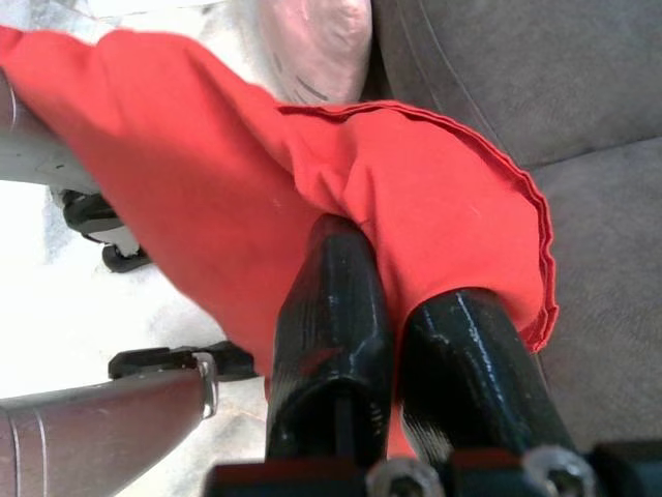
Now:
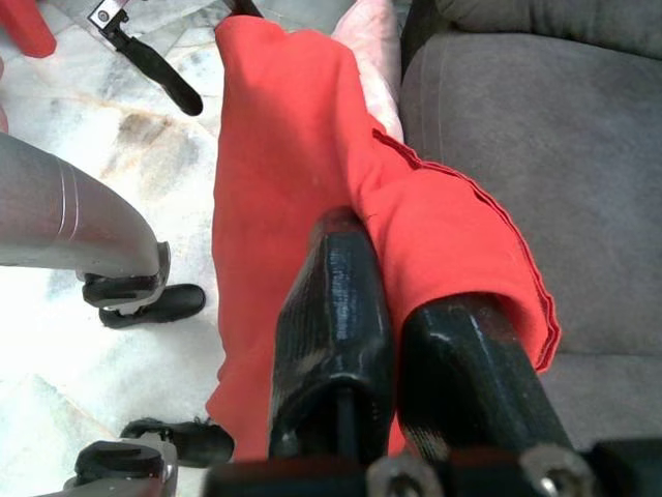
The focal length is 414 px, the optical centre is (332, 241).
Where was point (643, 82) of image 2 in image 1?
out of view
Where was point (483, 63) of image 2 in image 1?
out of view
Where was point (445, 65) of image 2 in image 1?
out of view
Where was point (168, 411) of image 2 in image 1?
[199, 336]
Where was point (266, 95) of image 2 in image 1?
moved
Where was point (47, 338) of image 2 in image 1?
[61, 298]
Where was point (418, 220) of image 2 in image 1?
moved
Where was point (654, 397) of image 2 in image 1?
out of view
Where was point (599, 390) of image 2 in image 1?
[631, 178]
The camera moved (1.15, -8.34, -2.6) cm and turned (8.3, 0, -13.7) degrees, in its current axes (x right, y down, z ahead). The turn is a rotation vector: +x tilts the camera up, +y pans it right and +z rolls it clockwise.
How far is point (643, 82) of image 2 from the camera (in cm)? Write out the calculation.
In image 1: out of view, so can't triangulate
Estimated depth ~ 57.3 cm
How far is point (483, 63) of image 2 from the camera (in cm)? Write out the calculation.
In image 1: out of view, so can't triangulate
Estimated depth ~ 55.8 cm
